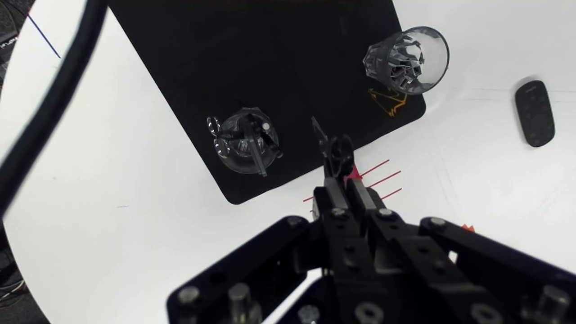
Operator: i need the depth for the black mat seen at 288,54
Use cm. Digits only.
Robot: 49.5
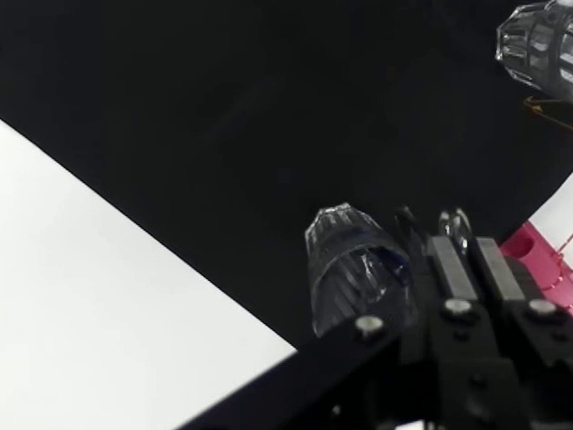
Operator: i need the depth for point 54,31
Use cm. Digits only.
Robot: 49.1
